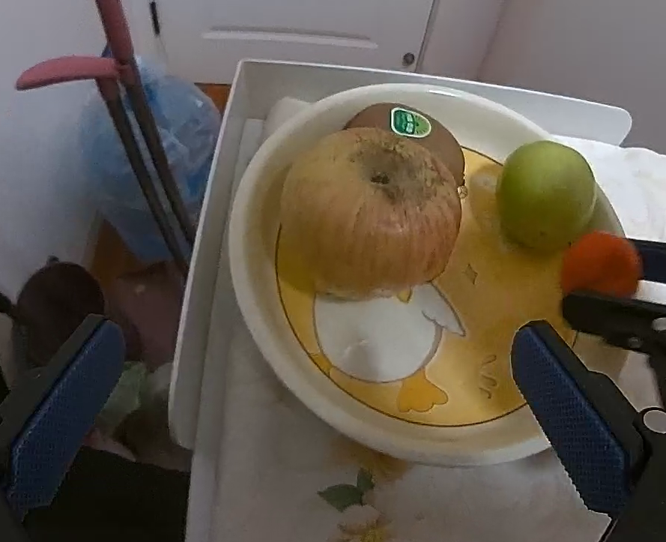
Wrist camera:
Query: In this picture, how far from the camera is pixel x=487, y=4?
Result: 1.024 m.
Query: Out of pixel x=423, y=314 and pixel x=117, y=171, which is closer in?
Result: Pixel x=423, y=314.
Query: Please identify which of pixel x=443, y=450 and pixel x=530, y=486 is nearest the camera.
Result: Pixel x=443, y=450.
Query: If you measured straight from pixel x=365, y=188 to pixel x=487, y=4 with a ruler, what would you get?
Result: 1.160 m.
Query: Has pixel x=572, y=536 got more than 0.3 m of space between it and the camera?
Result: No.
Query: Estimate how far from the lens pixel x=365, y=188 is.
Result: 0.162 m.
